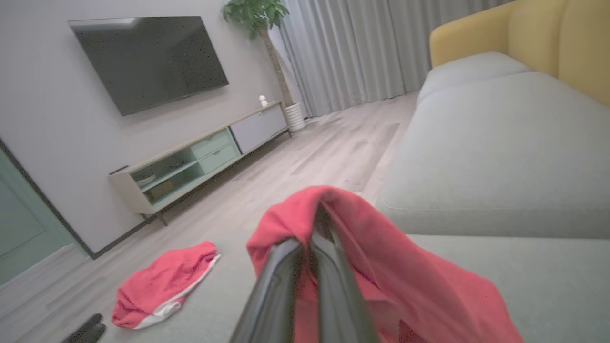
what depth is the spot at pixel (513, 49) at
5.4ft

Of the spot at pixel (218, 25) and the spot at pixel (294, 19), which lies nearer to the camera?
the spot at pixel (218, 25)

What's the z-distance of the spot at pixel (77, 80) from the camera?
5.6ft

